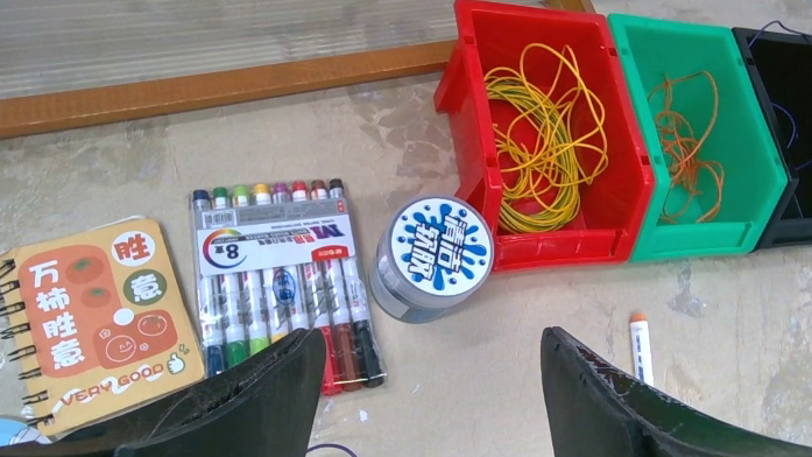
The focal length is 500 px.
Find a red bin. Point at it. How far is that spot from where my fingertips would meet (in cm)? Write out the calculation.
Where the fingertips would meet: pixel (430, 339), depth ≈ 14.8 cm
Red bin: pixel (499, 27), depth ≈ 35.1 cm
Forward = object depth - fingertip depth = 35.1 - 14.8 = 20.3 cm
Right of the fingertips ≈ 3.7 cm
Down from the fingertips ≈ -18.4 cm
Distance = √(forward² + right² + down²) = √(20.3² + 3.7² + (-18.4)²) = 27.6 cm
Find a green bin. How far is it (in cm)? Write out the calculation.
Location: (673, 50)
Edge pixels: (691, 24), (712, 254)
Size in the image = √((712 - 691)² + (254 - 24)²) = 231 px
Physical size ≈ 18.3 cm
Depth = focal length × physical size / size in the image = 500 × 18.3 / 231 = 39.6 cm
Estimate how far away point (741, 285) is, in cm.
43.0
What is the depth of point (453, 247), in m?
0.286
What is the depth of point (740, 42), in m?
0.406
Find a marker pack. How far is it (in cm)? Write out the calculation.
Location: (280, 281)
Edge pixels: (197, 299), (363, 282)
Size in the image = √((363 - 197)² + (299 - 282)²) = 167 px
Physical size ≈ 9.7 cm
Depth = focal length × physical size / size in the image = 500 × 9.7 / 167 = 29.0 cm
